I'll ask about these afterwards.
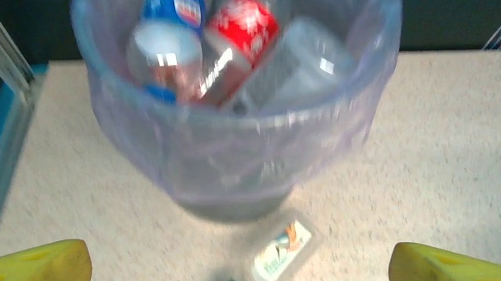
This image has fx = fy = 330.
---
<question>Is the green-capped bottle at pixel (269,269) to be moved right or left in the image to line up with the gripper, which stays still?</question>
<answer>left</answer>
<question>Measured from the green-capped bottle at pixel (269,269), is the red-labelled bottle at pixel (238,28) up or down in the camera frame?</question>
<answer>up</answer>
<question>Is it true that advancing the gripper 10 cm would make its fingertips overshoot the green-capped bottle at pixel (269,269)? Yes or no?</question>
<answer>no</answer>
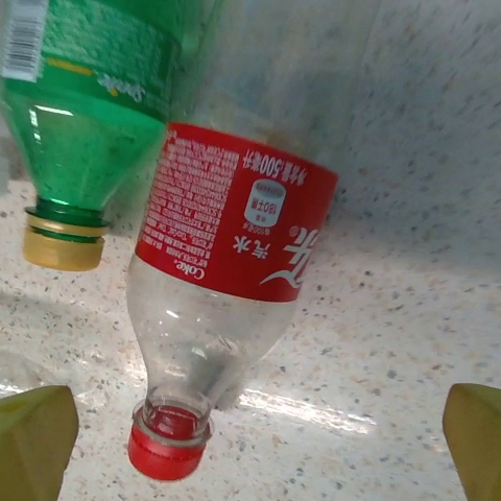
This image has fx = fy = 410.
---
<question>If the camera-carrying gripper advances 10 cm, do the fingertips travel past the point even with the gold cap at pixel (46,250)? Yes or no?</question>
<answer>yes</answer>
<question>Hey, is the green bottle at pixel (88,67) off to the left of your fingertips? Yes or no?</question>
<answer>yes</answer>
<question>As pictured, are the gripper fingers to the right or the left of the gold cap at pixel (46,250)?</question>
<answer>right</answer>
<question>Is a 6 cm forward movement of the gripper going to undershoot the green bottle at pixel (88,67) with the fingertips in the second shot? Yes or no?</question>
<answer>yes</answer>
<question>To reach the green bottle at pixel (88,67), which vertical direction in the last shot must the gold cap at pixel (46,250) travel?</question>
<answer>up</answer>
